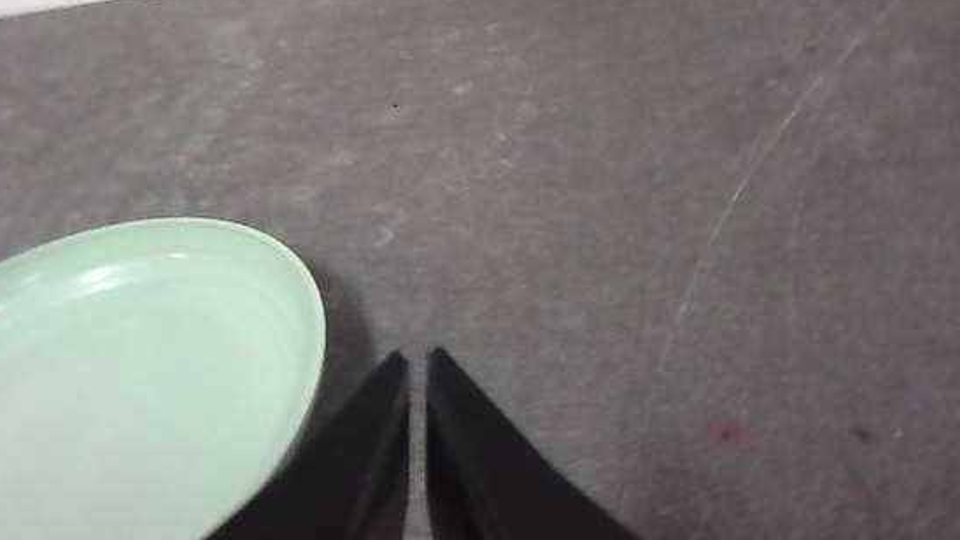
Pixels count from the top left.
Aligning the claw with the green plate located at <69, 409> in the gripper frame takes 12.9 centimeters left and 11.3 centimeters down.
The camera depth at the green plate located at <69, 409> is 29.7 centimeters.
